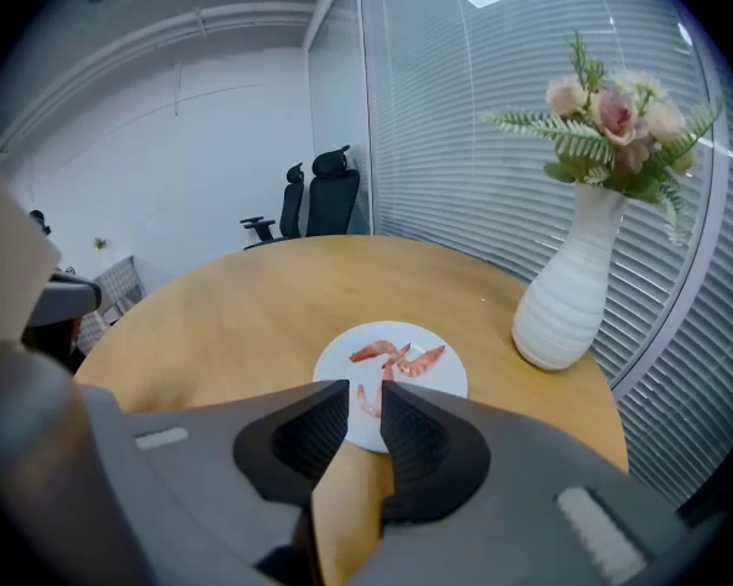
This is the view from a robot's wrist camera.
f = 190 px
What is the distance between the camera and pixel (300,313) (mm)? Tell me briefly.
The camera is separated from pixel (300,313) by 285 millimetres.
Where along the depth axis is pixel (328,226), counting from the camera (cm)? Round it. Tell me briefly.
The camera is separated from pixel (328,226) by 107 centimetres.
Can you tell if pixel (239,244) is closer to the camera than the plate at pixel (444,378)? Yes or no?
No
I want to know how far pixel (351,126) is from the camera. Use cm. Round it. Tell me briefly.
Pixel (351,126) lies at roughly 82 centimetres from the camera.
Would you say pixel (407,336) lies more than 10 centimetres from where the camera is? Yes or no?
Yes
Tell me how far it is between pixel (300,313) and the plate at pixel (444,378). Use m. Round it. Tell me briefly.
Going straight from pixel (300,313) to the plate at pixel (444,378) covers 0.22 metres.
